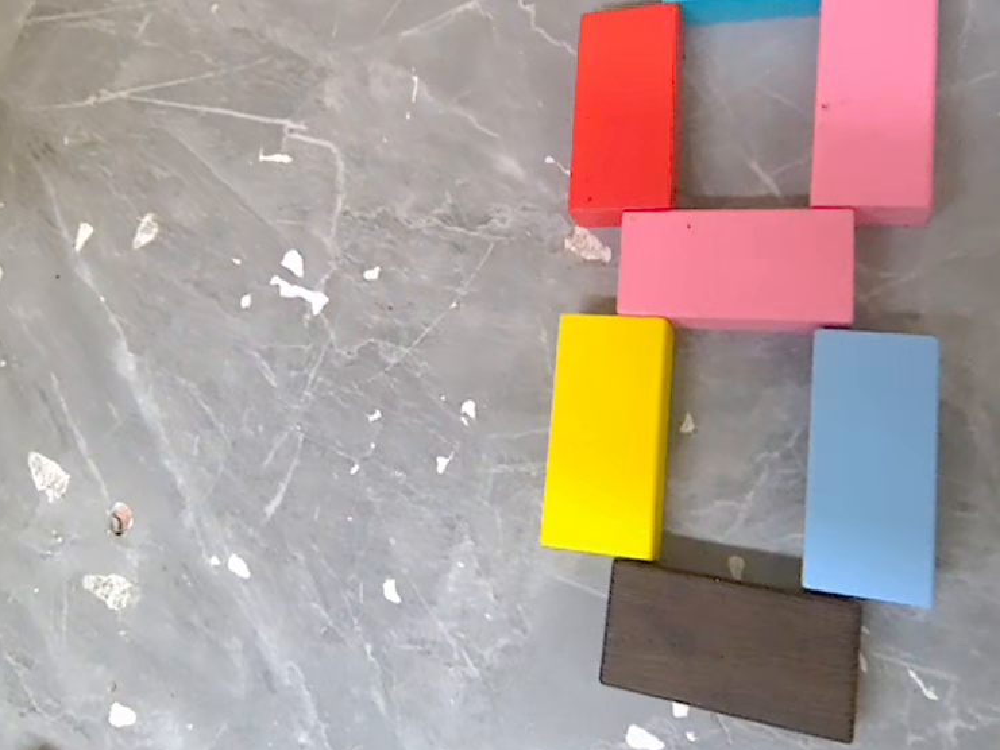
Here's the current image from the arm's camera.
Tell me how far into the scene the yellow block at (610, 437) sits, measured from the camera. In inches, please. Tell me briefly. Measured from the camera, the yellow block at (610, 437) is 9.6 in away.
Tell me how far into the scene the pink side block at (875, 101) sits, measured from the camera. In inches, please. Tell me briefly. Measured from the camera, the pink side block at (875, 101) is 9.5 in away.
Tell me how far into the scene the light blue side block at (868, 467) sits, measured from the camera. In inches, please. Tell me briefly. Measured from the camera, the light blue side block at (868, 467) is 8.7 in away.
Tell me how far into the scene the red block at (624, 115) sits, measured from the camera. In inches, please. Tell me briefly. Measured from the camera, the red block at (624, 115) is 10.4 in away.
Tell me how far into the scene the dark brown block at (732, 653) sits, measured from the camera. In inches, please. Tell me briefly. Measured from the camera, the dark brown block at (732, 653) is 8.7 in away.
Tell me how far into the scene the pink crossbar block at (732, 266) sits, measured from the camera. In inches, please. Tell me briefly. Measured from the camera, the pink crossbar block at (732, 266) is 9.6 in away.
